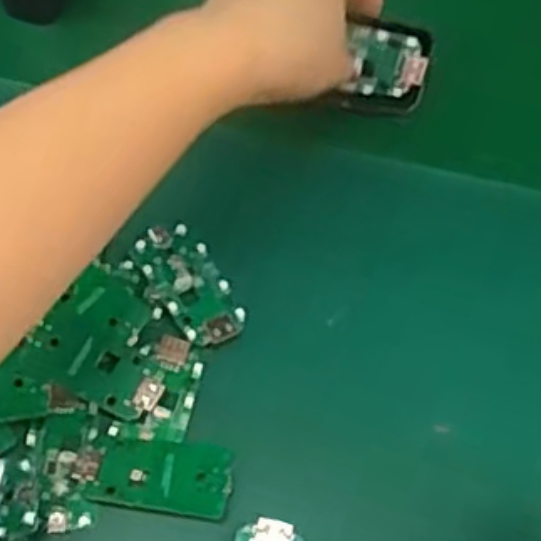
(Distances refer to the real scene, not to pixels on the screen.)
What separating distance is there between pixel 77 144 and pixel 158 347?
4.80 inches

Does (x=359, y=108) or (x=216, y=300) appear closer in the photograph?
(x=216, y=300)

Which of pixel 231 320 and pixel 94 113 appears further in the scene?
pixel 231 320

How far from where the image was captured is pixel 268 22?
37.9 centimetres

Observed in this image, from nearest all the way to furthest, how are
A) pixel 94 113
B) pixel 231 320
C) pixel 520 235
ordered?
pixel 94 113, pixel 231 320, pixel 520 235

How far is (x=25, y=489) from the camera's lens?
371 millimetres

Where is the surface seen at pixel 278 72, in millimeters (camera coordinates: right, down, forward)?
(3, -79, 391)

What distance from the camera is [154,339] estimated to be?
1.368 feet

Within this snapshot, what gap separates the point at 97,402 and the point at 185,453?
44mm

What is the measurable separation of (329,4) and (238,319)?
13.9cm

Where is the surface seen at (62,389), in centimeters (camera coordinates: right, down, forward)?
(-8.9, 5.1, 40.3)

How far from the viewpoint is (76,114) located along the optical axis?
1.066 feet

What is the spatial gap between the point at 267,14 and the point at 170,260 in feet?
0.38

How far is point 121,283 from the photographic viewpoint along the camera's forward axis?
427 mm

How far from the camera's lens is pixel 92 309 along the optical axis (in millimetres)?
419

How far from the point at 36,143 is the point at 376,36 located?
218mm

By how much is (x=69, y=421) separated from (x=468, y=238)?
8.96 inches

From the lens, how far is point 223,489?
15.12 inches

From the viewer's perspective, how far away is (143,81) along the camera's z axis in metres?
0.34

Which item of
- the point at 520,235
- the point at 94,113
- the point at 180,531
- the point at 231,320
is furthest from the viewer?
the point at 520,235

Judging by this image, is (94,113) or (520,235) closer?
(94,113)

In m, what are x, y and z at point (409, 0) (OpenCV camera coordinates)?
(0.141, -0.275, 1.017)

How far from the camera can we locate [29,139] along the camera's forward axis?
31.3 centimetres
